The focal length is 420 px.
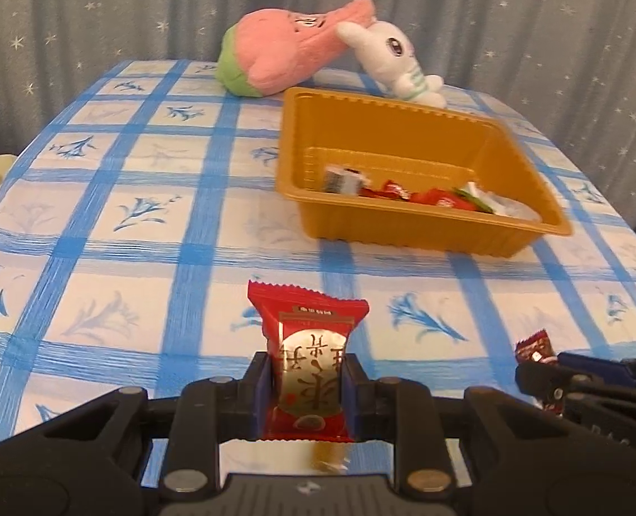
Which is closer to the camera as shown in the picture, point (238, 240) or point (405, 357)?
point (405, 357)

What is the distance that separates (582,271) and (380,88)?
1.563 ft

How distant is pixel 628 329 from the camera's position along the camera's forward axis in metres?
0.33

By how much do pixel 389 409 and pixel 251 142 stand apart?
0.42 meters

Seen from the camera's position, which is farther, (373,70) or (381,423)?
(373,70)

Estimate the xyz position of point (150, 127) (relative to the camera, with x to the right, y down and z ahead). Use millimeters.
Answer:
(-208, -163, 470)

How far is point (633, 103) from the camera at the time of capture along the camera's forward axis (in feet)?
2.85

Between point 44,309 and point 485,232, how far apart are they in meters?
0.36

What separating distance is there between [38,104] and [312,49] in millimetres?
642

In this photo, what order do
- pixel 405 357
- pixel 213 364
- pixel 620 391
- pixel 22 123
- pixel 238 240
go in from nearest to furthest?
pixel 620 391
pixel 213 364
pixel 405 357
pixel 238 240
pixel 22 123

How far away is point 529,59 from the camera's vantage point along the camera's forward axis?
2.621 ft

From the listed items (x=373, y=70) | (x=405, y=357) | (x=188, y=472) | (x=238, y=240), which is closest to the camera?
(x=188, y=472)

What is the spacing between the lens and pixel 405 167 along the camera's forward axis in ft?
1.55

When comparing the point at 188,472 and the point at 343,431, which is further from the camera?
the point at 343,431

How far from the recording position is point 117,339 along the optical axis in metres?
0.25

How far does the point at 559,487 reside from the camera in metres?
0.05

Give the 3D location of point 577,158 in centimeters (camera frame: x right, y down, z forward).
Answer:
(78.2, -30.0, 105.1)

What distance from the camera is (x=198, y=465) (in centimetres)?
6.3

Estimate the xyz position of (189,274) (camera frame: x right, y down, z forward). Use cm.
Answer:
(-9.9, 1.3, 30.9)

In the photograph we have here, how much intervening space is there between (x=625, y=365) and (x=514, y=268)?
223 millimetres

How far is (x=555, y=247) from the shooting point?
1.351 ft

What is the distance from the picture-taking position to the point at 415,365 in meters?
0.28

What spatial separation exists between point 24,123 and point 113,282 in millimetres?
765
